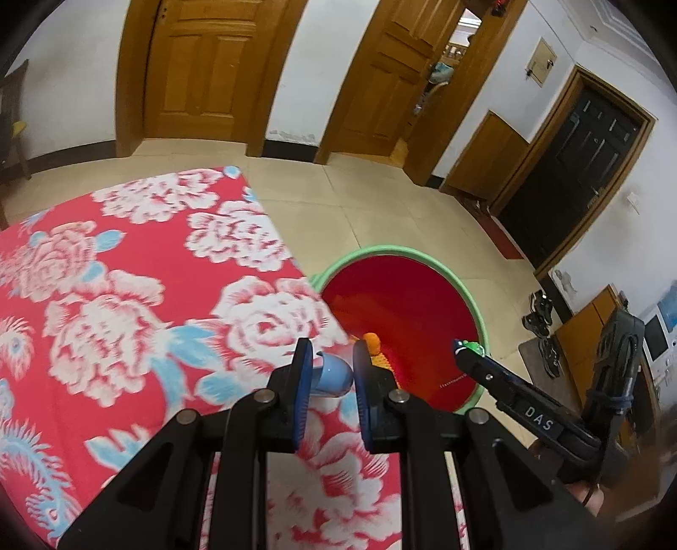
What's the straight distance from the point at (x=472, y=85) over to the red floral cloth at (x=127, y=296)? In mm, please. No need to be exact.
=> About 2142 mm
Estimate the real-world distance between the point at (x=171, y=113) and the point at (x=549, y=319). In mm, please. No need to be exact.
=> About 2939 mm
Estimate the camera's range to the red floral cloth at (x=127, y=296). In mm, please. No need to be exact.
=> About 169 mm
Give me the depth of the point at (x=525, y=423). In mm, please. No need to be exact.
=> About 106 mm
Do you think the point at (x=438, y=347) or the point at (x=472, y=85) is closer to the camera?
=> The point at (x=438, y=347)
